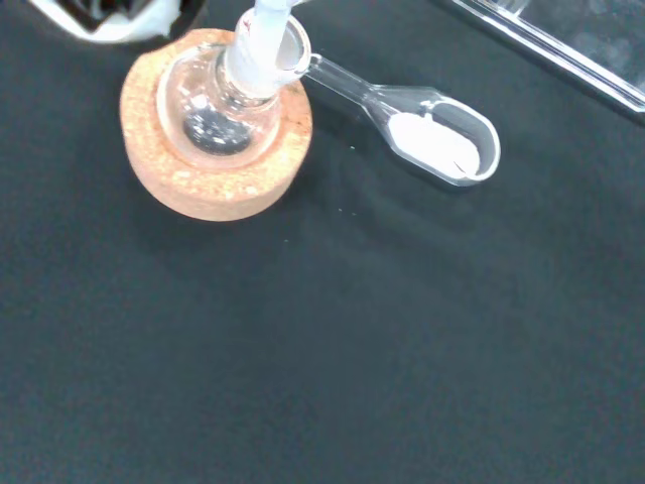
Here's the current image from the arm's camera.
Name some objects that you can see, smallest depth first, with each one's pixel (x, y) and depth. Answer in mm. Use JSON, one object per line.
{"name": "glass flask", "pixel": [219, 106], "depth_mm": 240}
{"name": "round cork ring", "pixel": [244, 192], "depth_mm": 253}
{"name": "clear weighing scoop", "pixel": [429, 129], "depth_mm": 298}
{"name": "white powder", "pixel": [433, 144], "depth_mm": 300}
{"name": "clear plastic tray", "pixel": [602, 42], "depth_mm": 361}

